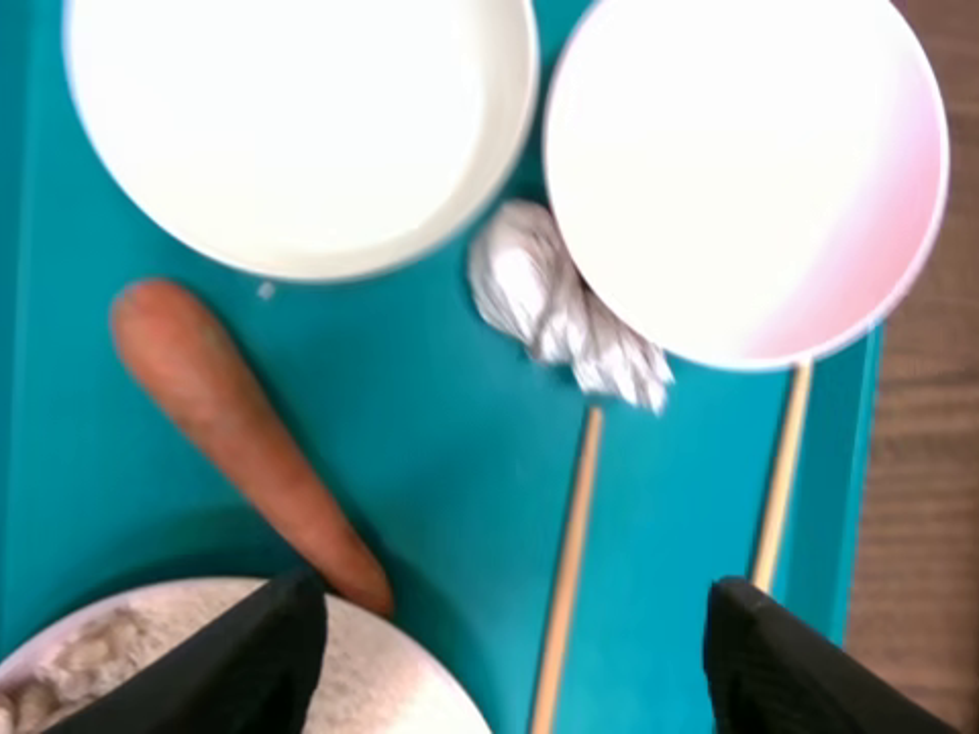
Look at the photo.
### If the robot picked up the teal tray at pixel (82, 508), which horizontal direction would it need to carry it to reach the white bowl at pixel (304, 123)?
right

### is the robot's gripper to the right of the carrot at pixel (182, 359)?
yes

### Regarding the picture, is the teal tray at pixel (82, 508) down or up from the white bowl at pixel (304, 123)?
down

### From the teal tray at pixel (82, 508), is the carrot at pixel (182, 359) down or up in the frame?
up

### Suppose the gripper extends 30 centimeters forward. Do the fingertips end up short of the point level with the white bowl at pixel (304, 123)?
no

